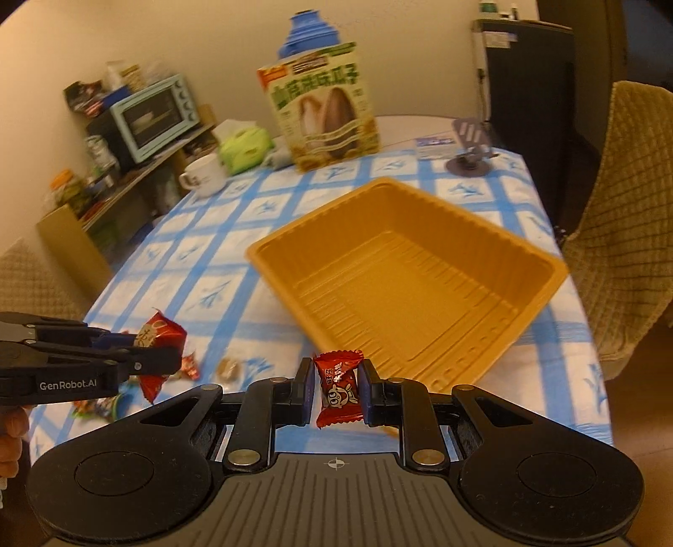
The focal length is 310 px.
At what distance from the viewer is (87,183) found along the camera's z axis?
97.4 cm

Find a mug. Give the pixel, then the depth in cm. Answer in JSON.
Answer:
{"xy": [204, 174], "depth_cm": 64.3}

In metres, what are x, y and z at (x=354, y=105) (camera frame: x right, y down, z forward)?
(0.038, -0.364, 0.543)

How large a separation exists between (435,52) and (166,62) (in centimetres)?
122.8

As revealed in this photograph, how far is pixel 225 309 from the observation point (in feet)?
1.277

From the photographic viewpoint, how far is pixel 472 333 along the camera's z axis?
0.927 ft

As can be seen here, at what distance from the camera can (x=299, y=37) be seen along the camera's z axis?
1.676ft

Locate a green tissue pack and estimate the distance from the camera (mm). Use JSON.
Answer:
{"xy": [246, 147], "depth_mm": 711}

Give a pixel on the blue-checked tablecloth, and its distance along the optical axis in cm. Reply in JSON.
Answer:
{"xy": [219, 252], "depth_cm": 49.2}

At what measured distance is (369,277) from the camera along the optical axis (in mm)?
368

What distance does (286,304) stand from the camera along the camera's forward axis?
0.275m

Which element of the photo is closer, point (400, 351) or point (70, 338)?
point (70, 338)

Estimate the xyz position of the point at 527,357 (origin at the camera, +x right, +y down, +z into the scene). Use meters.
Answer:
(0.177, 0.061, 0.248)

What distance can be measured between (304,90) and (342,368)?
56.0 centimetres

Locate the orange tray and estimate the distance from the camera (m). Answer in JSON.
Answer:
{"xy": [425, 269], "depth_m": 0.355}

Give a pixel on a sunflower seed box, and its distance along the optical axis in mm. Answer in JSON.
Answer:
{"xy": [324, 109], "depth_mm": 540}

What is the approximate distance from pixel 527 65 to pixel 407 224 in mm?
749

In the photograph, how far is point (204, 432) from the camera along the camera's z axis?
0.229 ft

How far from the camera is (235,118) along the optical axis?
1.306 m

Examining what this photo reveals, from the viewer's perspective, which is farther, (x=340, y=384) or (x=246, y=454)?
(x=340, y=384)

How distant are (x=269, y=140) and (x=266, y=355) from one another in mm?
611

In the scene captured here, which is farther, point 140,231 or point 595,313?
point 140,231

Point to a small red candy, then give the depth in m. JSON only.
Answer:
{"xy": [339, 387], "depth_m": 0.127}
